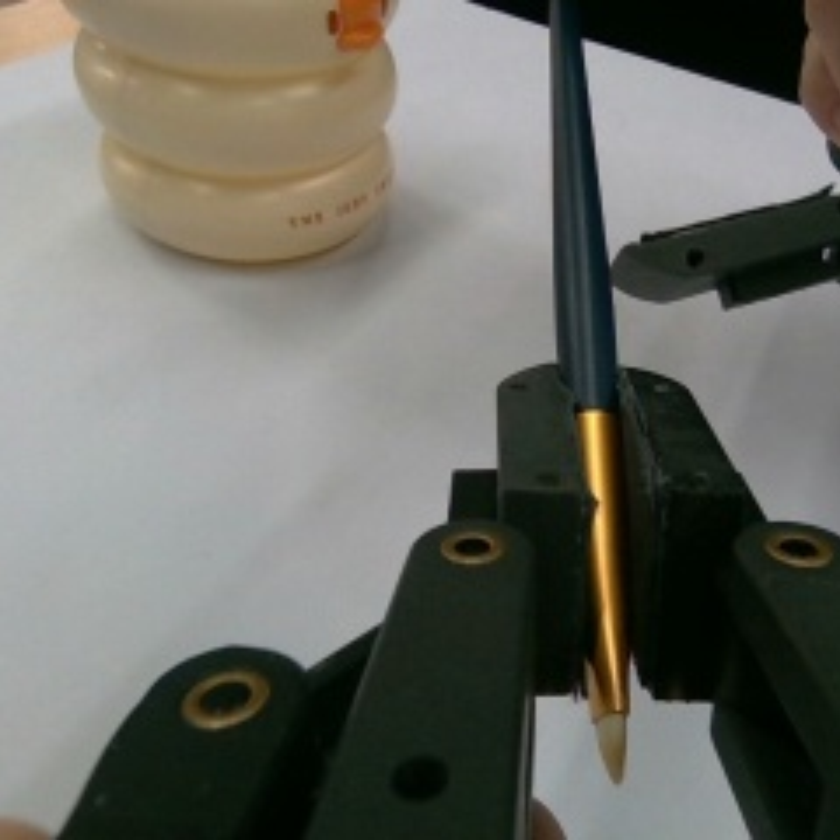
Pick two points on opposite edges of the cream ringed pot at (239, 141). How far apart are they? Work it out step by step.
Real size: about 8.9 cm
Opposite edges: (103, 133), (386, 133)
Size in pixels = 386 - 103 = 283 px
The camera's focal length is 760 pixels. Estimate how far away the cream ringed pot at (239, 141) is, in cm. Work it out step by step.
Depth = focal length * real size / size in pixels = 760 * 8.9 / 283 = 23.9 cm
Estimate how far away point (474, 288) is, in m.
0.28
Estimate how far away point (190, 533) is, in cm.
19.1
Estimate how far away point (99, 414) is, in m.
0.21
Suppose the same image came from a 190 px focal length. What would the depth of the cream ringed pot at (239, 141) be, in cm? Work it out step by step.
Depth = focal length * real size / size in pixels = 190 * 8.9 / 283 = 6.0 cm
